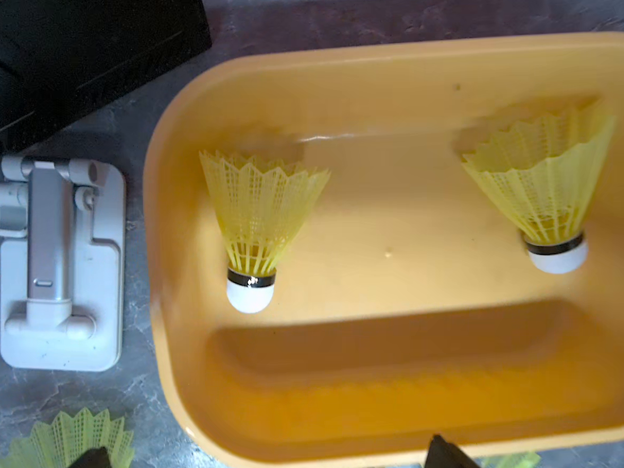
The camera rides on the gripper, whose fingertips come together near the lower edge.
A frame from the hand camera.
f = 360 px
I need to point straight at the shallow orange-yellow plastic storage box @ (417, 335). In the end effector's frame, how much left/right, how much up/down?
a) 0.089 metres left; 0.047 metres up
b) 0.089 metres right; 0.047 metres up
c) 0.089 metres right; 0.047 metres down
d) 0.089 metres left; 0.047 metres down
c)
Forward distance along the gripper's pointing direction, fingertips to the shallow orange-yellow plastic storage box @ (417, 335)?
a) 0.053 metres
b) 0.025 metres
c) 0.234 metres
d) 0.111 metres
d)
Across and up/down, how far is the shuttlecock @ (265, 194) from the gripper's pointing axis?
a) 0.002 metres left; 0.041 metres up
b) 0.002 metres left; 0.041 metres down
a)
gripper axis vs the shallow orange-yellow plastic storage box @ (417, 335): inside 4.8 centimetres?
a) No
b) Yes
a)
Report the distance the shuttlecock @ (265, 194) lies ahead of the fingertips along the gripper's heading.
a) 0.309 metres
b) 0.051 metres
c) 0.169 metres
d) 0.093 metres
d)
